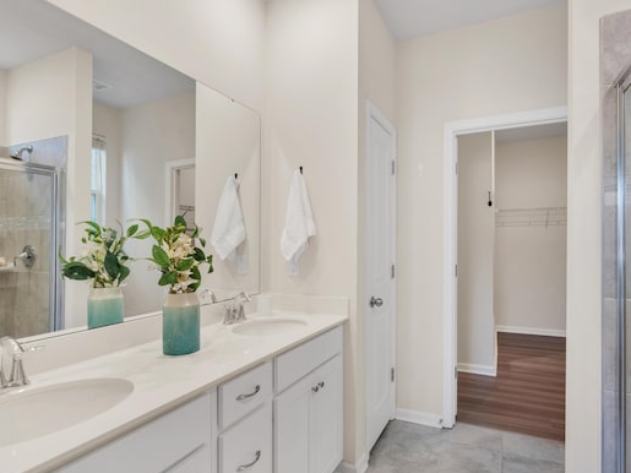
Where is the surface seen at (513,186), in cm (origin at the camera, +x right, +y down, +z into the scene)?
(271, -67, 481)

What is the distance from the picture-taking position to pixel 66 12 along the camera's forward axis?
134cm

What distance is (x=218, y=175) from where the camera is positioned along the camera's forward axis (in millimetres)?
2029

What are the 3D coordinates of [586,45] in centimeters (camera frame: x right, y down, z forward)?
(113, -79, 146)

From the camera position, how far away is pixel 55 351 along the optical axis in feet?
4.15

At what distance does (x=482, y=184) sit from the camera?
343 cm

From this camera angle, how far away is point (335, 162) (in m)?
2.08

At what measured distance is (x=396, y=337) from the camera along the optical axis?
2702 mm

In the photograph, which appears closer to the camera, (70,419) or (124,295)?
(70,419)

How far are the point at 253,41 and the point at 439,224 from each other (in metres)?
1.69

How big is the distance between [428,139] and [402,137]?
19 cm

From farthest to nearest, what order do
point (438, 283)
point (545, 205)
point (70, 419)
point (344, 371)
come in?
1. point (545, 205)
2. point (438, 283)
3. point (344, 371)
4. point (70, 419)

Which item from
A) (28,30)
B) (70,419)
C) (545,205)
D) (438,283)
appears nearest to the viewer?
(70,419)

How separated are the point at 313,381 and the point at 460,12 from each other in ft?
8.08

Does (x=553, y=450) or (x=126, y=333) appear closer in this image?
(x=126, y=333)

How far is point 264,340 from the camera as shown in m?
1.58

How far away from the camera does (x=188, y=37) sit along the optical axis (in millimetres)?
1822

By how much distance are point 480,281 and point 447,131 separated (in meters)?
1.66

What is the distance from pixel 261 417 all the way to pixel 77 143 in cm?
120

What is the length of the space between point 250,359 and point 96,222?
779 millimetres

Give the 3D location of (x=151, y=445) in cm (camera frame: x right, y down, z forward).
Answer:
(-41, 52, 94)

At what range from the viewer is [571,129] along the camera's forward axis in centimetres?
149

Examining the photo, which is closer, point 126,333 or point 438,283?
point 126,333
